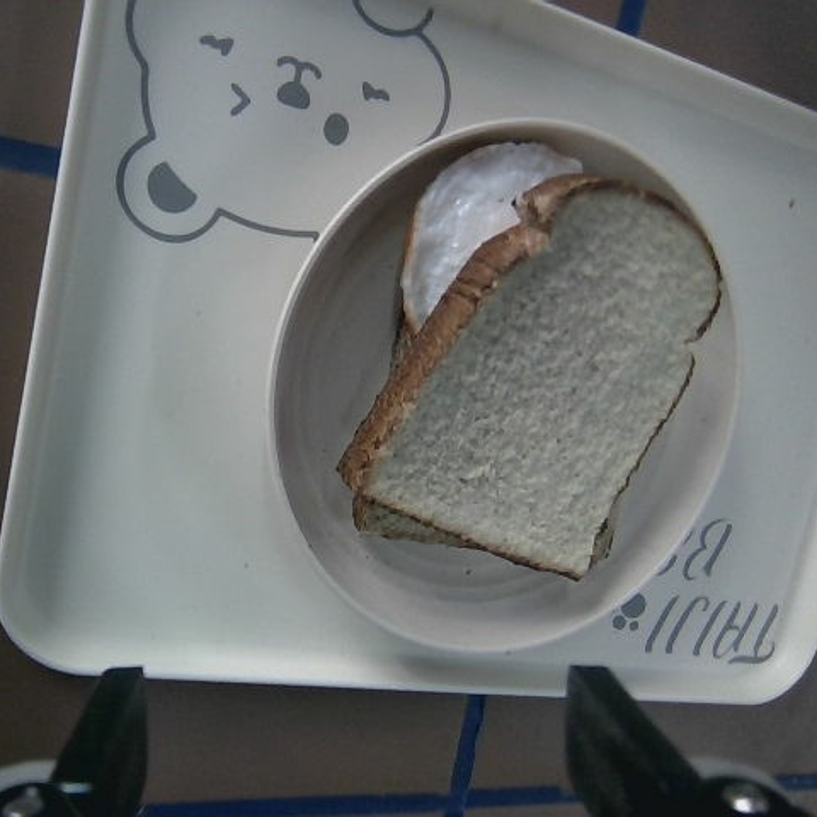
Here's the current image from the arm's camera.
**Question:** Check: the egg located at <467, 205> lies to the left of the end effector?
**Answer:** no

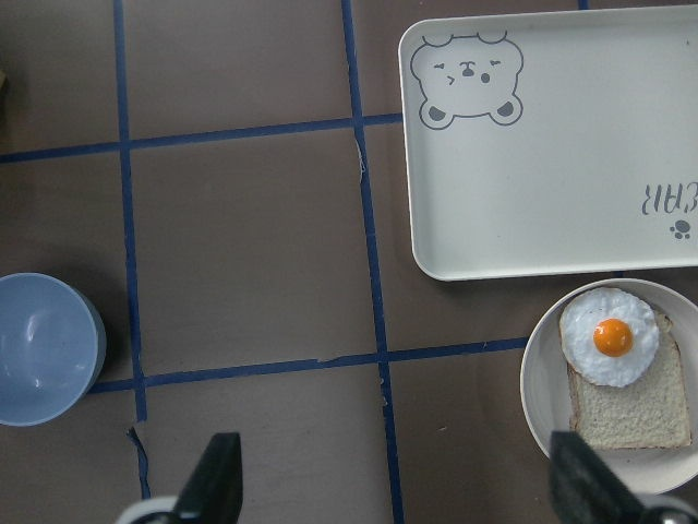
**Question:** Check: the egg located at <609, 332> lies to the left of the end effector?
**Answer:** no

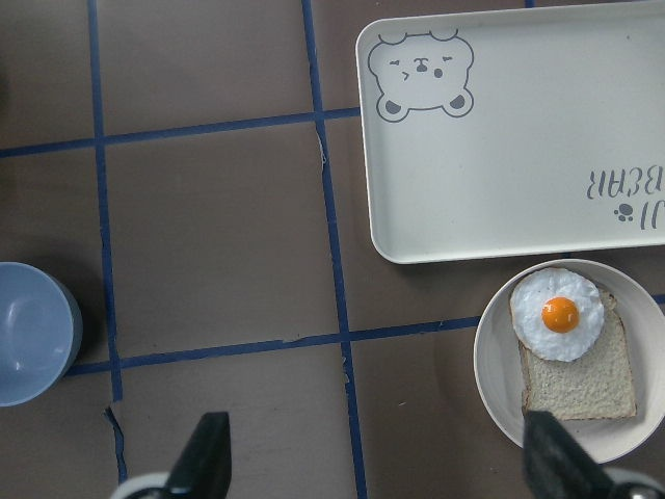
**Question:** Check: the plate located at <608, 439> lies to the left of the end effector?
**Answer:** no

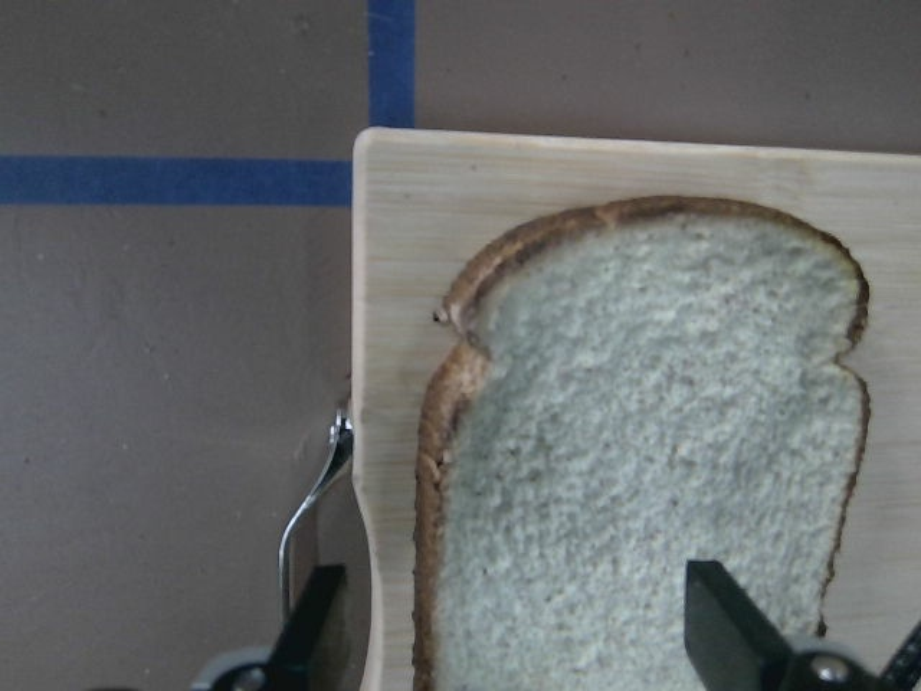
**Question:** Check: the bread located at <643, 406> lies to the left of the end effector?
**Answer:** no

